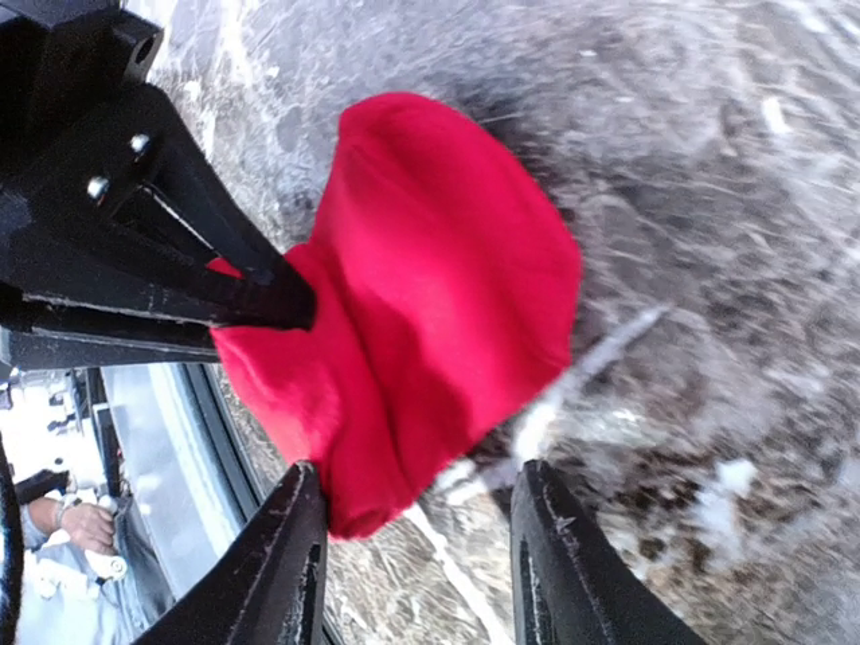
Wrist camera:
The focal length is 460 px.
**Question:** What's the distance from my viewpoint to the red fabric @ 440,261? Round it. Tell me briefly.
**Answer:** It's about 9 centimetres away.

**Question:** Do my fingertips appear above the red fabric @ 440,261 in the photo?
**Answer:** No.

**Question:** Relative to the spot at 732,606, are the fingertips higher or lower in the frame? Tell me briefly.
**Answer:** In the frame, the fingertips appear higher than the spot at 732,606.

